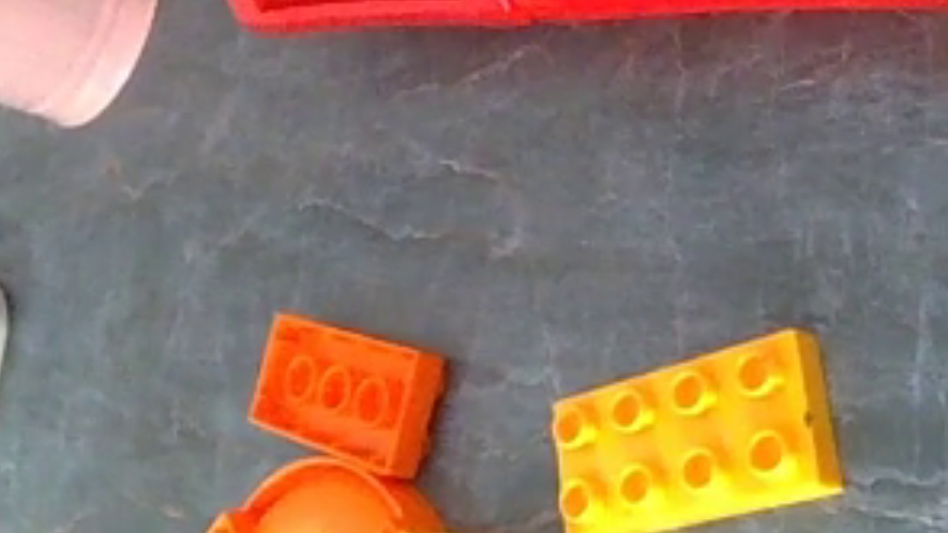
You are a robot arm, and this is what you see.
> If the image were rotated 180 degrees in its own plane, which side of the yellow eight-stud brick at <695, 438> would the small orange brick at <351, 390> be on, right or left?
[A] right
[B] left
A
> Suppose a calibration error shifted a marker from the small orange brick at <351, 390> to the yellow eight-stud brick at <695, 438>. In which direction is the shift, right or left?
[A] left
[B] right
B
